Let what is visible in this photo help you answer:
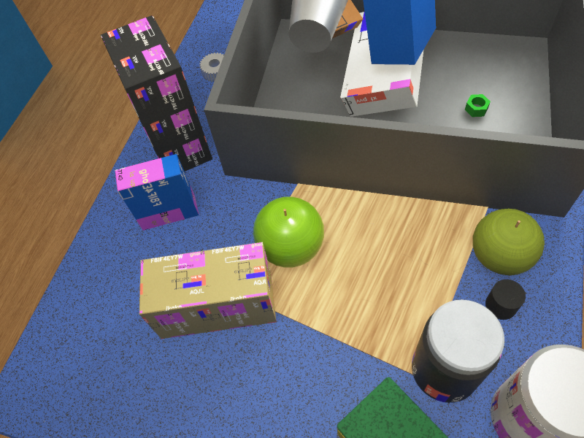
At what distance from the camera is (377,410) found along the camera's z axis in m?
0.480

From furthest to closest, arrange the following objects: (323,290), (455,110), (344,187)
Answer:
(455,110), (344,187), (323,290)

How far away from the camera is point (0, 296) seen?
1499mm

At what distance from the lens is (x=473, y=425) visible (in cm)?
50.5

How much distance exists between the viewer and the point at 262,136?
23.31 inches

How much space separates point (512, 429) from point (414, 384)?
0.324ft

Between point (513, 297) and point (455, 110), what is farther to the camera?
point (455, 110)

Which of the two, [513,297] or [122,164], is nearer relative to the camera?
[513,297]

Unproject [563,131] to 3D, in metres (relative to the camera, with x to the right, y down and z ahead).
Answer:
(0.311, -0.101, 0.620)

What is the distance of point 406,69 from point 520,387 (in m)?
0.390

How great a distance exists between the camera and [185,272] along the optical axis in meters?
0.525

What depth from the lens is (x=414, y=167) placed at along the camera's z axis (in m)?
0.585

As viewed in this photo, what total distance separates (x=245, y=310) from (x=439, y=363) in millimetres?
191

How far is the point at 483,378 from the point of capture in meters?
0.446

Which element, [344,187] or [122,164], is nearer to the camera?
[344,187]

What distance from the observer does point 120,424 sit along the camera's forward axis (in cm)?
53.1

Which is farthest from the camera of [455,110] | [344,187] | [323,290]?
[455,110]

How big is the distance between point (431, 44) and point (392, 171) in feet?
0.865

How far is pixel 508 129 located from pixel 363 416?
40.3 centimetres

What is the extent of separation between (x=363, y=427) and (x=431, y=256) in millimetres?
207

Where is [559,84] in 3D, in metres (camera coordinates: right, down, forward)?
(0.327, -0.165, 0.659)

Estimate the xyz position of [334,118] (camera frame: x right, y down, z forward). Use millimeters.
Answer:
(44, -103, 552)

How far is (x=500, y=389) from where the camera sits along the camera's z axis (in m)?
0.490
